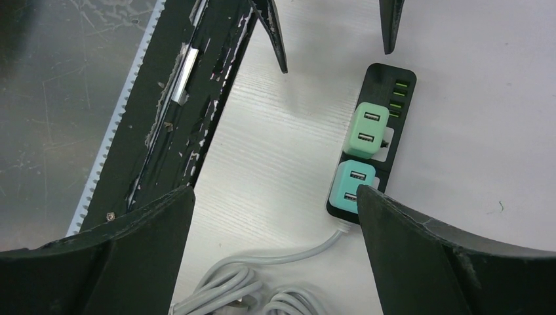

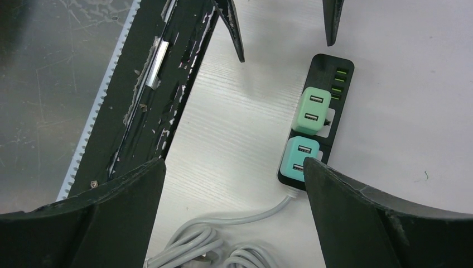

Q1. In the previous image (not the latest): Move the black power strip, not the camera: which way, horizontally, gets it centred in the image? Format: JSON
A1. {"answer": "left"}

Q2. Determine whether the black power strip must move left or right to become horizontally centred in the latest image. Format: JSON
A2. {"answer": "left"}

